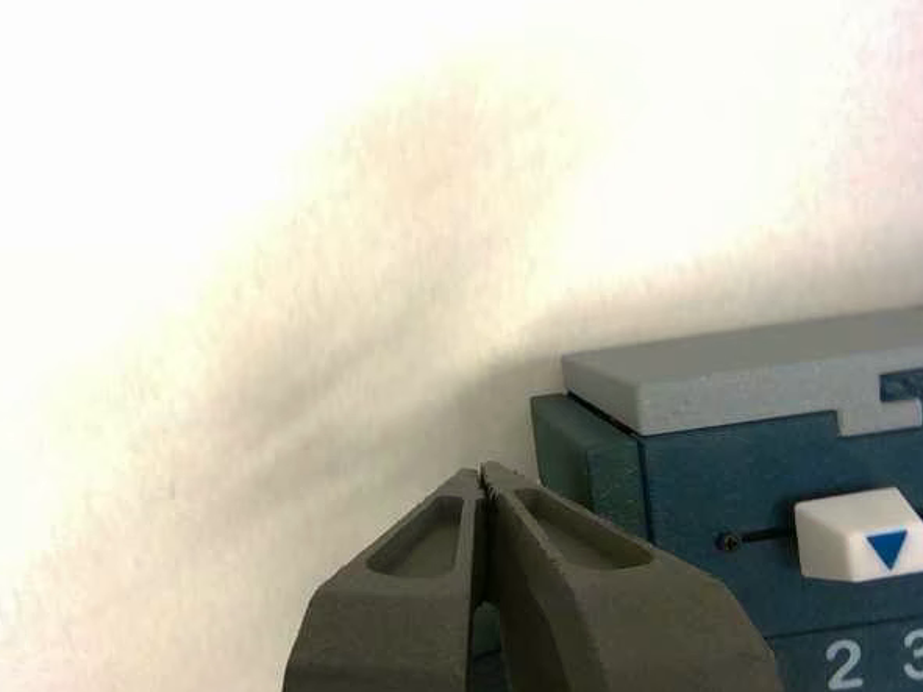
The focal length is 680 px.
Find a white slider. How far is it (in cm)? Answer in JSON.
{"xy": [862, 535], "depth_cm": 11.1}
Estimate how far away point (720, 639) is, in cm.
7.2
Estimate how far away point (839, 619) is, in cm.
12.5
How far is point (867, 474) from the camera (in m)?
0.12
